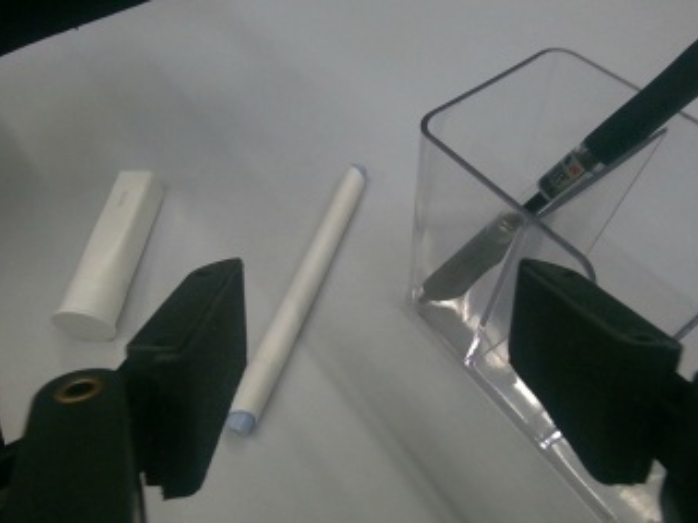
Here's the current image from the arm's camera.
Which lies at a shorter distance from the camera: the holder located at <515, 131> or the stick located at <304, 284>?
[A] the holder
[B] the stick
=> A
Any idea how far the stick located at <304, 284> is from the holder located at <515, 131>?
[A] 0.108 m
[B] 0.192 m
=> A
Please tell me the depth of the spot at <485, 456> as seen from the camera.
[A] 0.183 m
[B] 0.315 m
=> A
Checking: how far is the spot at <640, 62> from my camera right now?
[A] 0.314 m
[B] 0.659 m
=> A
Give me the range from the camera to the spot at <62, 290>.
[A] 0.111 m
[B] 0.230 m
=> B
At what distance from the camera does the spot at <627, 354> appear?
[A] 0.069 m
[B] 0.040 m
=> A
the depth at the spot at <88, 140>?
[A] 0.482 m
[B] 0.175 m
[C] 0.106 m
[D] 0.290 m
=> D
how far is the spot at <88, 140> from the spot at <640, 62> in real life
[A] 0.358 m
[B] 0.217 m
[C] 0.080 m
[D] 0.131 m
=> A
